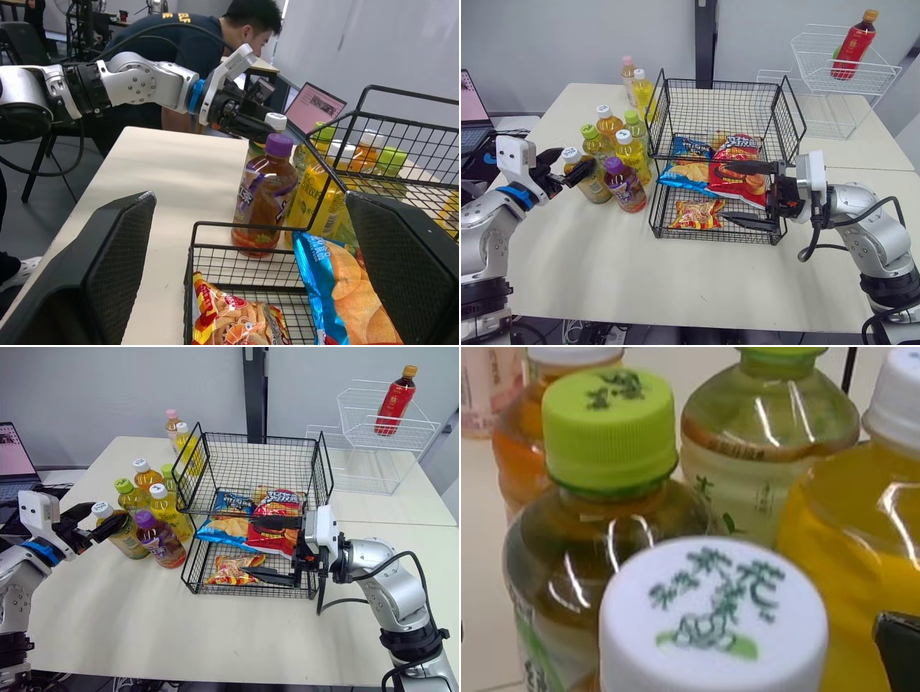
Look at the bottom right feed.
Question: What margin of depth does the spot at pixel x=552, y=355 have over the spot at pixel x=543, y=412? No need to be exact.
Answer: 2 inches

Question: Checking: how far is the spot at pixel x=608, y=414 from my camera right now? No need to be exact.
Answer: 5 inches

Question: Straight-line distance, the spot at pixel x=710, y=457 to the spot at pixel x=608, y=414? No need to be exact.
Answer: 3 inches

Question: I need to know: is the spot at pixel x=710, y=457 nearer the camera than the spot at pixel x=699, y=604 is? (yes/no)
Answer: No

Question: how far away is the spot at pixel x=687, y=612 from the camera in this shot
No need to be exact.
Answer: 3 inches

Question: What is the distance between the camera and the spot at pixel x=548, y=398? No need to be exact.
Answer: 5 inches

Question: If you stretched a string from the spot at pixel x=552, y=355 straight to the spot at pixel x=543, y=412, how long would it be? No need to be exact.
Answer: 2 inches

